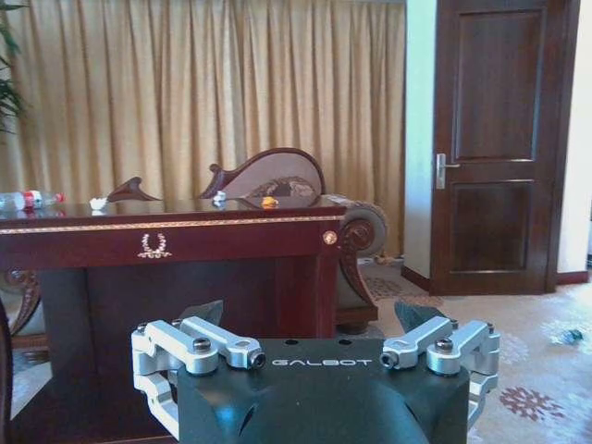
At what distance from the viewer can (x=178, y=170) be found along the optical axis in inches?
122.69

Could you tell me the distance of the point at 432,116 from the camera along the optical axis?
248.0cm

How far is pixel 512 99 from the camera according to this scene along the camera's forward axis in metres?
2.377

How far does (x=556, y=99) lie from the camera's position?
236.2 cm

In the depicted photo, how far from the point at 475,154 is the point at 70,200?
314.8 centimetres

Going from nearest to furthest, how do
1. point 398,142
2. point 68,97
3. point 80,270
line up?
point 80,270
point 68,97
point 398,142

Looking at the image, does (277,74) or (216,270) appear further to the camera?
(277,74)

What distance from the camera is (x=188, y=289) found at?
1.537 m

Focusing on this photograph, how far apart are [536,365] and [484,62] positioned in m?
1.855

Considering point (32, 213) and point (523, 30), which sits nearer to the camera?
point (32, 213)

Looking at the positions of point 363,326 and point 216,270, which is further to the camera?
point 363,326

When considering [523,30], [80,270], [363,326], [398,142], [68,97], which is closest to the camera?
[80,270]

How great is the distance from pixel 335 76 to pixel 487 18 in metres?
1.257

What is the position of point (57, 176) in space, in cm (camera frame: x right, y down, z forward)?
(-193.8, -39.5, 297.1)

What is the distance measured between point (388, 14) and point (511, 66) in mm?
1343

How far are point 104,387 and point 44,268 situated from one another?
0.717m

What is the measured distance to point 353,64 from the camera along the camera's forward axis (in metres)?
3.234

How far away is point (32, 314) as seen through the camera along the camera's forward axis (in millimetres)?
1730

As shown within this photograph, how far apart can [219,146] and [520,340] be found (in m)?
2.559

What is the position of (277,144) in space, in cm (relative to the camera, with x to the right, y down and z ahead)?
(-12.7, -70.6, 323.0)

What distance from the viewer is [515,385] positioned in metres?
1.529

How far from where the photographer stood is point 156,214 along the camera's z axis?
1.075m

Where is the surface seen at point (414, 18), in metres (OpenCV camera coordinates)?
(0.908, -1.527, 2.666)
